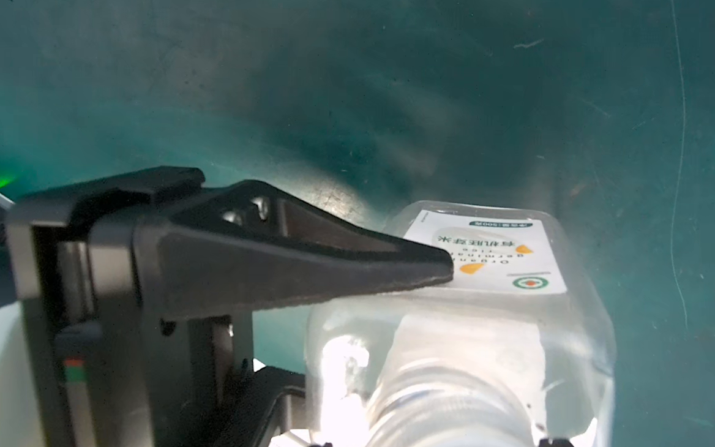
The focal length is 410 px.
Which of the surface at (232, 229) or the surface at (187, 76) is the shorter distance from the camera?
The surface at (232, 229)
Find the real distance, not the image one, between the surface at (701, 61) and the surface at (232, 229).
213 millimetres
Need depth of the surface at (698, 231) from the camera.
189 millimetres
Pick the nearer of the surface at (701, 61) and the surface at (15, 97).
The surface at (701, 61)
